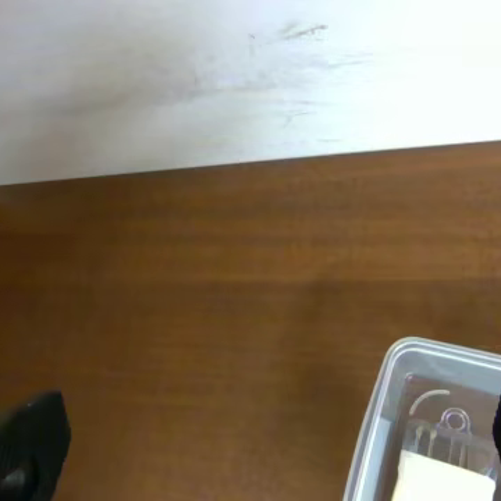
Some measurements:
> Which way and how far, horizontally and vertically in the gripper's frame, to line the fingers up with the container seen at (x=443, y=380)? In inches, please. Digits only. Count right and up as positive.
[5.4, -7.9]
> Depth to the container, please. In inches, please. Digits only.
15.4
